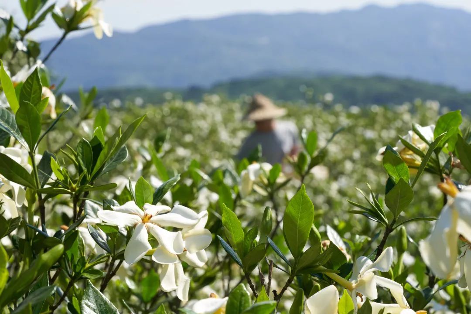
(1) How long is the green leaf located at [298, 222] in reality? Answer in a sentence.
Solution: I'd guess 2.5in.
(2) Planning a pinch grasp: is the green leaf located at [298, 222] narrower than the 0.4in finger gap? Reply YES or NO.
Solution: NO.
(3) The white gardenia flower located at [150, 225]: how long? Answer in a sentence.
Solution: It measures roughly 3.2in.
